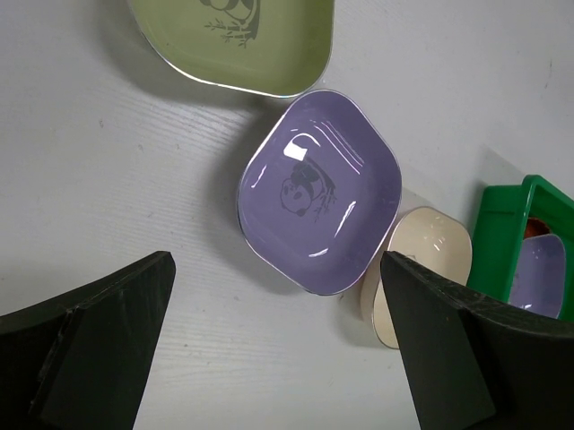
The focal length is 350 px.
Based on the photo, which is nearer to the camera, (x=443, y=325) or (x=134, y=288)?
(x=443, y=325)

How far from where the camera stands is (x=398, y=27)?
342 mm

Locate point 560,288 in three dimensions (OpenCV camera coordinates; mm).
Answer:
(386, 98, 495)

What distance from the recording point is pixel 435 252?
407 millimetres

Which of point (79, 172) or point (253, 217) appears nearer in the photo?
point (79, 172)

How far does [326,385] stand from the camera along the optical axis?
34.2cm

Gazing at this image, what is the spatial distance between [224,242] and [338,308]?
138 mm

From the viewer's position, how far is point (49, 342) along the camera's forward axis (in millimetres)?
74

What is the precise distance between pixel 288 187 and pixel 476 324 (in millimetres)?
225

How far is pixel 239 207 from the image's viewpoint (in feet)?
0.784

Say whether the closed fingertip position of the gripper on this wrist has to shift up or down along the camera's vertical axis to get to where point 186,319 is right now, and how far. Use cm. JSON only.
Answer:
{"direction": "down", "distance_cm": 5.7}

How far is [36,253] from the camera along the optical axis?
8.06 inches

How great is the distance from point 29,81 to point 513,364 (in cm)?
25.1

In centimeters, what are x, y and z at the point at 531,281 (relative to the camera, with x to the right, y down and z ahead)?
(34.7, 8.9, 49.9)

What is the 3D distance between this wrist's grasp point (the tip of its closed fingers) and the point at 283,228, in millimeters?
145

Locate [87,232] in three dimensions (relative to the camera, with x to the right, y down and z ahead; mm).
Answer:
(-126, 8, 218)

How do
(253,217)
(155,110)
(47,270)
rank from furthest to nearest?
1. (253,217)
2. (155,110)
3. (47,270)

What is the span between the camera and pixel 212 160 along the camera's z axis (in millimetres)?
256

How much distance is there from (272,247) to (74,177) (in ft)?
0.482

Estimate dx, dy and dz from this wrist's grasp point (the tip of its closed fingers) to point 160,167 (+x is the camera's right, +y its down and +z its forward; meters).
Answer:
(-0.081, -0.052, 0.088)

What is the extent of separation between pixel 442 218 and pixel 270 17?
25.3 centimetres

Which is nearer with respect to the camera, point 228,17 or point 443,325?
point 443,325

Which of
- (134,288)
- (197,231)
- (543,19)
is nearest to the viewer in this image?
(134,288)

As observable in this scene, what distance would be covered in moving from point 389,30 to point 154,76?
232mm

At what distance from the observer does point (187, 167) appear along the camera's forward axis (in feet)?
0.811

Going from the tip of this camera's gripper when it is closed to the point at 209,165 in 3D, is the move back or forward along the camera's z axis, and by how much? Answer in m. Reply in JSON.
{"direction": "forward", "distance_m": 0.106}

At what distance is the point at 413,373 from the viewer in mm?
115
